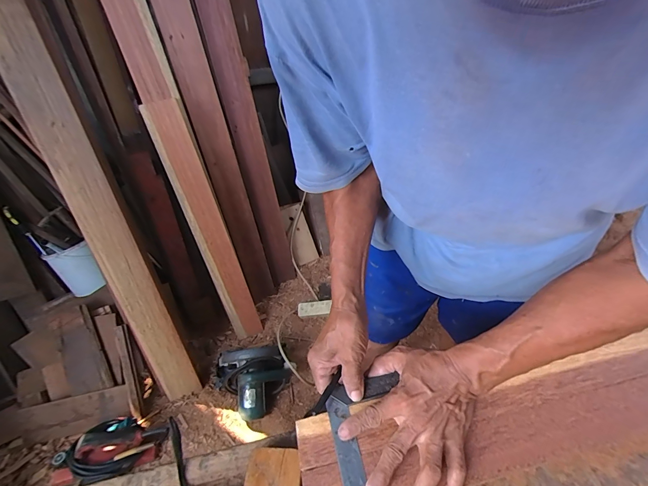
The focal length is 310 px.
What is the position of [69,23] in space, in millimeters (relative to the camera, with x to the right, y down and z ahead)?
(-725, -624, 888)

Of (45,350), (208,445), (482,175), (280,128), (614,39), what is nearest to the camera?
(614,39)

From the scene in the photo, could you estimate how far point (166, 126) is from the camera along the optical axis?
2.983 ft

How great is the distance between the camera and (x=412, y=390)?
14.49 inches

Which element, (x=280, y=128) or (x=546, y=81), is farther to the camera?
(x=280, y=128)

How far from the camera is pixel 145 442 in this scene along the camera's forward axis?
0.872 m

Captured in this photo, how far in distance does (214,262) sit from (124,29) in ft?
2.330

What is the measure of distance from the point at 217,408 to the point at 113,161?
846 millimetres

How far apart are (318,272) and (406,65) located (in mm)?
1264

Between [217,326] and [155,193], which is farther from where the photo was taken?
[217,326]

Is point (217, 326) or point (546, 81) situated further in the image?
point (217, 326)

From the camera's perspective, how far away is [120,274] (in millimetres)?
886

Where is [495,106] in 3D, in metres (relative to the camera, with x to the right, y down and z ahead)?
(0.120, -0.095, 0.217)

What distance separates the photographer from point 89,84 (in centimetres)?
90.5

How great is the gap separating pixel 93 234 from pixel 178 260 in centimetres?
42.7

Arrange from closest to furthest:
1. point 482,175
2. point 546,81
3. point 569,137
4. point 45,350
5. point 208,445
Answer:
point 546,81
point 569,137
point 482,175
point 208,445
point 45,350

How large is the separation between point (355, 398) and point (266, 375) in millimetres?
661

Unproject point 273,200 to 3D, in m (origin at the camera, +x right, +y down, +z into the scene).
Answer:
(-0.213, -0.178, 1.306)

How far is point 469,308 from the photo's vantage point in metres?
0.769

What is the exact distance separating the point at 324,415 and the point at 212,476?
0.204 meters

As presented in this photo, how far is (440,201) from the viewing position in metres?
0.322

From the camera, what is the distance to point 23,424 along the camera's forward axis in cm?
101.6

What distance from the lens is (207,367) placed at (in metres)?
1.153
